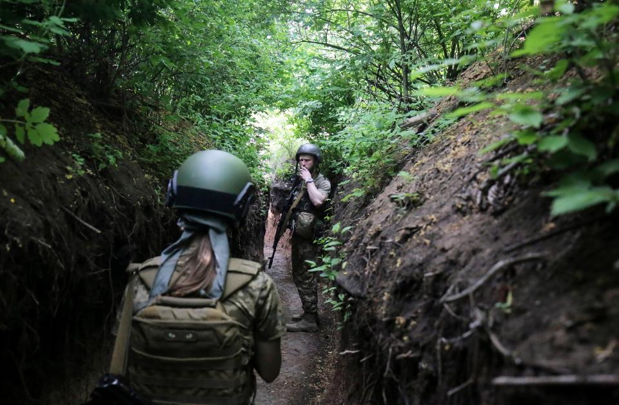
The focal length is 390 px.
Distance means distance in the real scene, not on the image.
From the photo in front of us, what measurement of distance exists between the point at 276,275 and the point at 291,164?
117 inches

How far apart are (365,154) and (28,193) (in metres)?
3.64

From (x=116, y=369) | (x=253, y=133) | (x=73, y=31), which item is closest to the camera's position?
(x=116, y=369)

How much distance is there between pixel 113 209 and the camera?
3.21 metres

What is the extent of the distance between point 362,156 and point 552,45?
2.73 m

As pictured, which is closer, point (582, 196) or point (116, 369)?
point (582, 196)

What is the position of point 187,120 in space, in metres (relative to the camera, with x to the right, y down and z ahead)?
(-1.99, -1.34, 6.43)

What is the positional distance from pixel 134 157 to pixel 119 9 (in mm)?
1377

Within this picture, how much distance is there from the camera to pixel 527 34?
3480 mm

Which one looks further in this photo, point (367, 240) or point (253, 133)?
point (253, 133)

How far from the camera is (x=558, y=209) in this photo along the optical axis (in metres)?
1.25

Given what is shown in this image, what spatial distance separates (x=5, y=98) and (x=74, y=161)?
24.4 inches

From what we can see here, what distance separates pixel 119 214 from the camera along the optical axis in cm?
328

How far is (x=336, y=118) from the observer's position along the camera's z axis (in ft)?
27.0

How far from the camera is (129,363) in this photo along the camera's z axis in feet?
7.21

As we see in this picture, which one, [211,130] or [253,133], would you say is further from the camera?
[253,133]

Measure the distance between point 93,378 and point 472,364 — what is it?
3160 millimetres

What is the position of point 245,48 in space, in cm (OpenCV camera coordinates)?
(-102, -245, 624)

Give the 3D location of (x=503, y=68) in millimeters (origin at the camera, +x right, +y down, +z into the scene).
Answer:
(1862, -1282, 3768)

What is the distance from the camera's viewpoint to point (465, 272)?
179 cm

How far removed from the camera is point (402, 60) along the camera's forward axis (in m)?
5.42

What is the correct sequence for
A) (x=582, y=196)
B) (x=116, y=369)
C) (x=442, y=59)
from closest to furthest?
(x=582, y=196) → (x=116, y=369) → (x=442, y=59)

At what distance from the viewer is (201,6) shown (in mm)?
4875
